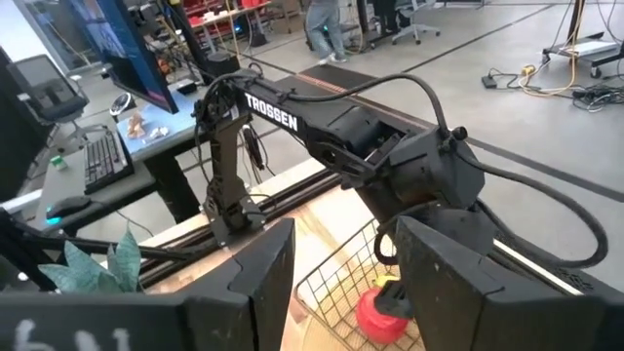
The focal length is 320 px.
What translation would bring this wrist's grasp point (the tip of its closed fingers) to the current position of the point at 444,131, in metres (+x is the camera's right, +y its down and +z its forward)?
(0.110, -0.063, 0.188)

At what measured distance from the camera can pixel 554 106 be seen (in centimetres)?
259.8

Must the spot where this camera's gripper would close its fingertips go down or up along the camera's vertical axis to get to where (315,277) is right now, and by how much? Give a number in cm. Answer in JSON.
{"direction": "down", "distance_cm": 18.6}

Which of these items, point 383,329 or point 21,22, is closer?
point 383,329

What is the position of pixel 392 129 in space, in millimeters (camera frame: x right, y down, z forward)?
(86, -55, 360)

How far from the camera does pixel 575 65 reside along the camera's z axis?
295.7 centimetres

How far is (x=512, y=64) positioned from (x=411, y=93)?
1144 mm

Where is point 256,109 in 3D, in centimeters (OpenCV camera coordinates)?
(-8.2, -9.3, 43.2)

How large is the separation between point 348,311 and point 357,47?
521.7 cm

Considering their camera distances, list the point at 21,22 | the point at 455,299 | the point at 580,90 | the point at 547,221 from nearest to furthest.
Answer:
the point at 455,299, the point at 547,221, the point at 580,90, the point at 21,22

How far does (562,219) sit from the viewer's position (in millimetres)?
1680

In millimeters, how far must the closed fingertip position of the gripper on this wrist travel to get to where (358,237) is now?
620

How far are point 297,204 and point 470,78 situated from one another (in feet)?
10.766

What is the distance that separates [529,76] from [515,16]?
236.1 centimetres

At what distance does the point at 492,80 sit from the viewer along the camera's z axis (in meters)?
3.214

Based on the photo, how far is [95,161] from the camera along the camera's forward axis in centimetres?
118.8

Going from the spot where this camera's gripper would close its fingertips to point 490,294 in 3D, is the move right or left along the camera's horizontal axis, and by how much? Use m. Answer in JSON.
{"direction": "right", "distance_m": 0.022}

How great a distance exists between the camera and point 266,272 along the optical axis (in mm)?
68

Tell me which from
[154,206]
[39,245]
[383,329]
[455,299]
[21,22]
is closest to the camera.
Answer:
[455,299]

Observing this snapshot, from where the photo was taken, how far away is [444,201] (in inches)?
11.63

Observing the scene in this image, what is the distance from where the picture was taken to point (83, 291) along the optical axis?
1.577ft

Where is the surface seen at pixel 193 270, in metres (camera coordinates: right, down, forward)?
(-0.297, 0.224, 0.758)

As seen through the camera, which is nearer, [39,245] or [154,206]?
[39,245]

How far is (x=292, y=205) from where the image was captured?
856 millimetres

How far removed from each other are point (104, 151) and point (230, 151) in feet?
3.095

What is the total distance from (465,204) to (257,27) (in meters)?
6.375

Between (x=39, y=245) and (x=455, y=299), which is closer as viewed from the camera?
(x=455, y=299)
